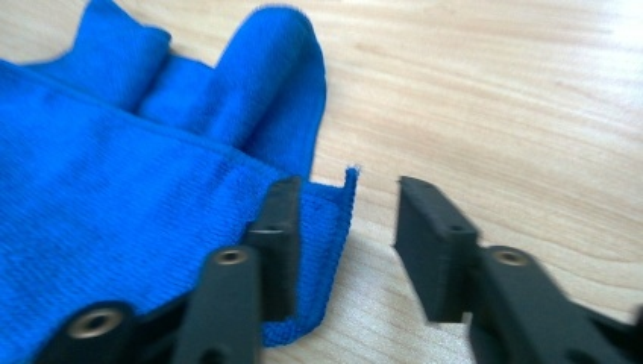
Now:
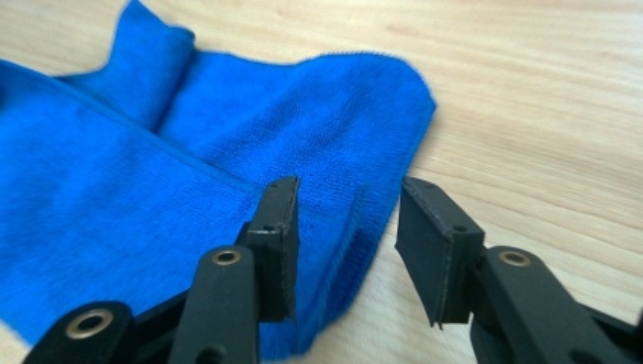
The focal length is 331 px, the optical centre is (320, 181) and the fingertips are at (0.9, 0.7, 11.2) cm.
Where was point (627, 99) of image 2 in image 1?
[580, 128]
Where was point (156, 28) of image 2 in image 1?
[129, 25]
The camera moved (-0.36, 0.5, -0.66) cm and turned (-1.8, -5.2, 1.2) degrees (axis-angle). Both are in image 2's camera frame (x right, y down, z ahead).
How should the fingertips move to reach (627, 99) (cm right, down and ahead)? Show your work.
Same point in image 1: (580, 128)
Lens distortion: small
With the camera's turn undone = (580, 128) rotated by (1.8, 5.2, -1.2) degrees = (633, 106)
Disparity in y = 106 - 99 = 7 px, too small to triangulate
Depth ~ 15.3 cm
Right of the camera = (x - centre x) * depth / focal length = (627 - 320) * 15.3 / 331 = 14.2 cm
Down from the camera = (y - centre y) * depth / focal length = (99 - 181) * 15.3 / 331 = -3.8 cm
Offset = (right, down, depth) - fingertips = (14.2, -3.8, 15.3) - (0.9, 0.7, 11.2) = (13.3, -4.5, 4.1) cm
Between the fingers? no
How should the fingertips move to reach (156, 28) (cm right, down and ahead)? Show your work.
Same point in image 1: (129, 25)
Lens distortion: small
With the camera's turn undone = (129, 25) rotated by (1.8, 5.2, -1.2) degrees = (162, 23)
Disparity in x = 162 - 156 = 6 px, too small to triangulate
Depth ~ 23.4 cm
Right of the camera ~ -11.7 cm
Down from the camera ~ -11.0 cm
Offset = (right, down, depth) - fingertips = (-11.7, -11.0, 23.4) - (0.9, 0.7, 11.2) = (-12.6, -11.7, 12.2) cm
Between the fingers? no
